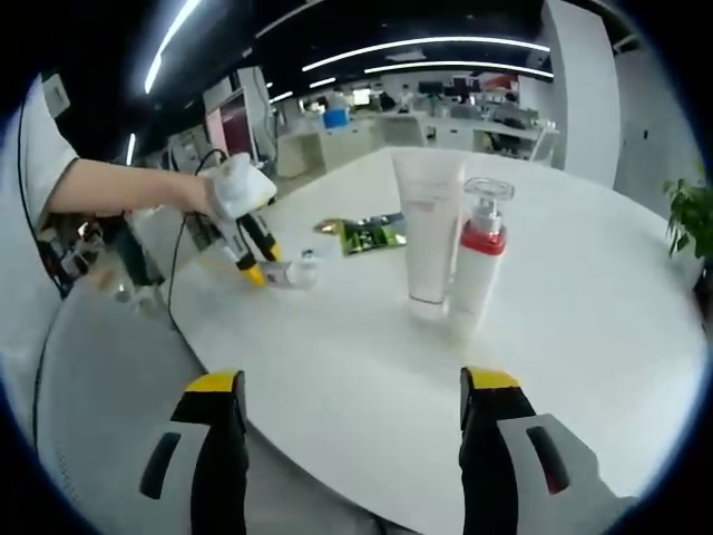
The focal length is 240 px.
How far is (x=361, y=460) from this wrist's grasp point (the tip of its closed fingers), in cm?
11.5

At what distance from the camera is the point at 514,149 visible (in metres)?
2.256

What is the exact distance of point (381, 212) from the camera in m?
0.504

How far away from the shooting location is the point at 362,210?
0.528 metres

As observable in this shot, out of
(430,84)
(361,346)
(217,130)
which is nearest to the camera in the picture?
(361,346)

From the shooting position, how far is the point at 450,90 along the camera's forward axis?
3.619 meters

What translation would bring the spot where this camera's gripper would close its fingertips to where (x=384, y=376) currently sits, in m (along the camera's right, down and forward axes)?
(0.022, 0.054, 0.094)

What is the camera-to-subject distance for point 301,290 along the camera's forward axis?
13.73 inches

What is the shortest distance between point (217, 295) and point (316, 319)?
21.0 cm

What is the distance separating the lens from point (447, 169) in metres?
0.160

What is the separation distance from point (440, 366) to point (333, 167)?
3.083 metres

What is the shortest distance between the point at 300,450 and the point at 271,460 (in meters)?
0.033

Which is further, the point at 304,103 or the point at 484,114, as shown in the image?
the point at 304,103

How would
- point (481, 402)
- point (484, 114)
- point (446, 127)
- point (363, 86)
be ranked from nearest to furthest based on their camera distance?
point (481, 402), point (446, 127), point (484, 114), point (363, 86)

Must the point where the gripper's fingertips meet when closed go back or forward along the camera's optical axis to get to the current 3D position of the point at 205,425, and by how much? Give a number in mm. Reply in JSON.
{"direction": "back", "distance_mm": 69}

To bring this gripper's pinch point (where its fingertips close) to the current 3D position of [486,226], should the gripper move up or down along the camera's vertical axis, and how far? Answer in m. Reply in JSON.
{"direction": "up", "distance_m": 0.087}

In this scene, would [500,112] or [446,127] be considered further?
[500,112]

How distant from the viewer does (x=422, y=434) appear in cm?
16.7

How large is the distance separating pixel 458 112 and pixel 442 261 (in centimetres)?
432.6

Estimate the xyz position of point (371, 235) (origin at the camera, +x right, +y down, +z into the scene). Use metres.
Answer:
(0.035, -0.061, 0.430)

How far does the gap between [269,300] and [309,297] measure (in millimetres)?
66

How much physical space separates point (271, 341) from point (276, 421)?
0.109 m

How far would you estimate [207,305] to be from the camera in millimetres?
357

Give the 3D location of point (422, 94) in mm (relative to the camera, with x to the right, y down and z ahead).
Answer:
(1659, -4120, 4262)

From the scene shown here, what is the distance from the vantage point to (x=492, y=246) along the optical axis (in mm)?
155

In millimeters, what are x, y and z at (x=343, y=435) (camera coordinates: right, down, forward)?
(-8, 153, 178)

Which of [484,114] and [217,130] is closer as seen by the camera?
[217,130]
